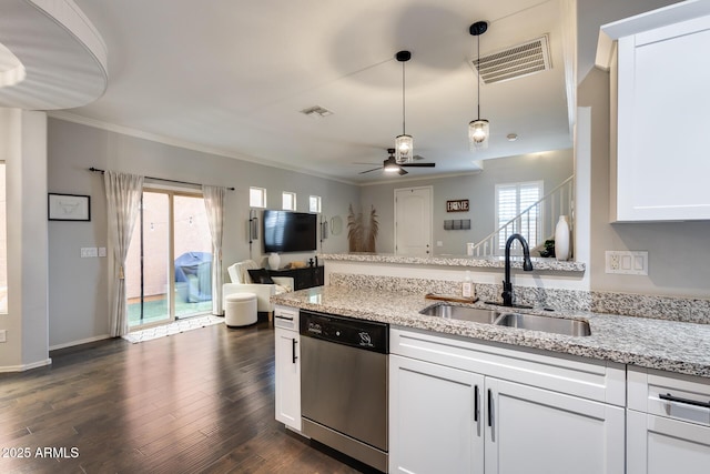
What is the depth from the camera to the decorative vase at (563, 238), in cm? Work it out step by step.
Edge pixels: (562, 215), (562, 260)
Physical span parallel to the image plane ≈ 25.8 cm
Span in the image = 260 - 215 = 45 px
Focal length ≈ 320 px
Distance = focal length × physical span / span in the image = 320 × 25.8 / 45 = 183.5 cm
